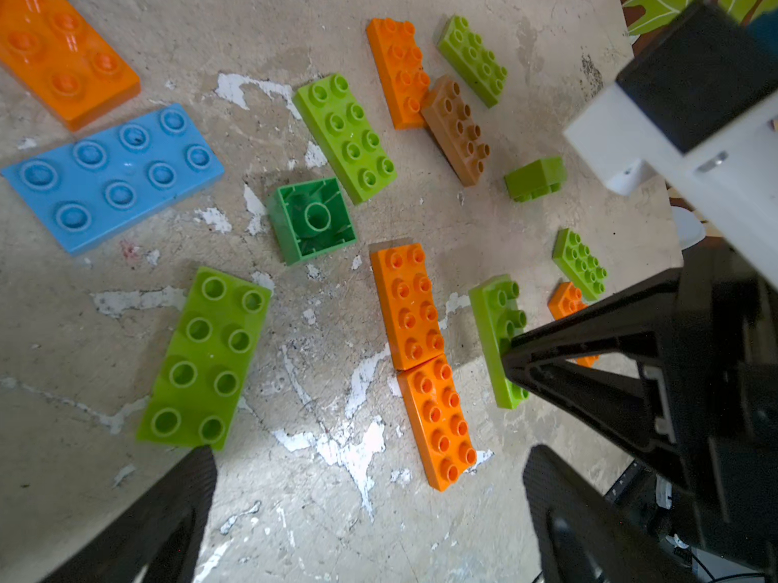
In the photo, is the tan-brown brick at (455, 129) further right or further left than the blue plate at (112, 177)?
Right.

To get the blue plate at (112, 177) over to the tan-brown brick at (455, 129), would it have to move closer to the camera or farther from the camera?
Farther.

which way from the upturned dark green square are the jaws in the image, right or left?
Right.

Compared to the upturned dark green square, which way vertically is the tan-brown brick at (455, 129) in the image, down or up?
Up.

